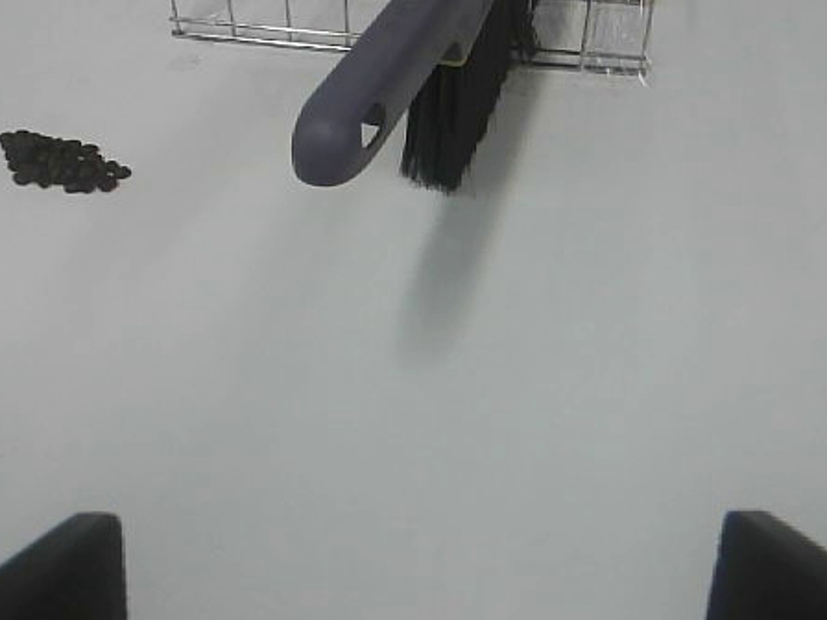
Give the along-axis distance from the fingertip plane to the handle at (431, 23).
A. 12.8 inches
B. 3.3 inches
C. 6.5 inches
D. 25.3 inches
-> A
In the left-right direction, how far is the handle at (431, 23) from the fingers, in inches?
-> 0.5 inches to the right
